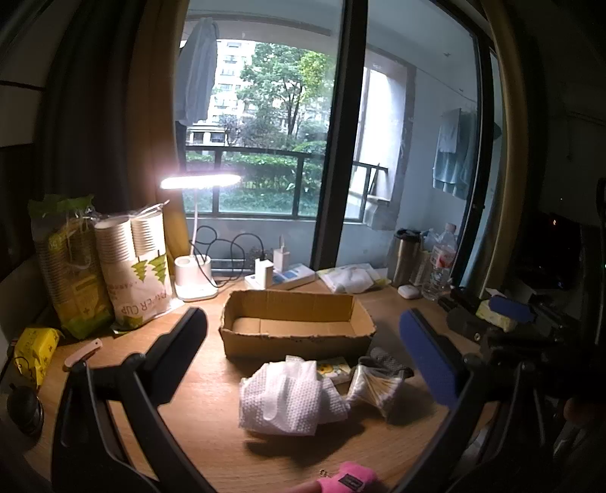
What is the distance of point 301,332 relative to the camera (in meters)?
0.441

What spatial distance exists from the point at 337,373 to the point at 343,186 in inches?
21.47

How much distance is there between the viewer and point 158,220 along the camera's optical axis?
0.378 metres

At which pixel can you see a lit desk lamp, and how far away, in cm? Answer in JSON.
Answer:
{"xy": [196, 261], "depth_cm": 51.9}

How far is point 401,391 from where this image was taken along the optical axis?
0.310 metres

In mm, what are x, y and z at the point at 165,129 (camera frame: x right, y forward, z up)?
(-291, 391, 247)

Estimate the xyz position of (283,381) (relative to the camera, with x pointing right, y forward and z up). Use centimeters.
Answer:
(-2.3, 27.5, -18.4)

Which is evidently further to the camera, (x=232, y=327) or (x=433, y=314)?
(x=433, y=314)

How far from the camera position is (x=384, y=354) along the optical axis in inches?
12.80

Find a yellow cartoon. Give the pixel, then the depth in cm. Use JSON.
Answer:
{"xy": [335, 368], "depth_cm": 33.3}

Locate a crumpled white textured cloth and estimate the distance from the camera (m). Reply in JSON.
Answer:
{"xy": [291, 398], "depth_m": 0.257}

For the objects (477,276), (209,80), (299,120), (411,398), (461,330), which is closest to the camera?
(461,330)

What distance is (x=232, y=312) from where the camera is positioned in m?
0.432

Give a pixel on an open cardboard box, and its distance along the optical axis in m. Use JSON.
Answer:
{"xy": [299, 322], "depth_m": 0.471}

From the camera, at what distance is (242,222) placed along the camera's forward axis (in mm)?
721

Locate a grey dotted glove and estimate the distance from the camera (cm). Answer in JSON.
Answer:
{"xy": [390, 361], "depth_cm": 31.6}

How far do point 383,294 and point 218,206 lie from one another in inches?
21.89

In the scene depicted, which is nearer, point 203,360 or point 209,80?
point 203,360

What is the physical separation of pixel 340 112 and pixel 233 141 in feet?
1.098

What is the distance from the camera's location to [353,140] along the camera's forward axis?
652 mm

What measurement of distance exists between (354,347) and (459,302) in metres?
0.441

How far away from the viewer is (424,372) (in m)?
0.079
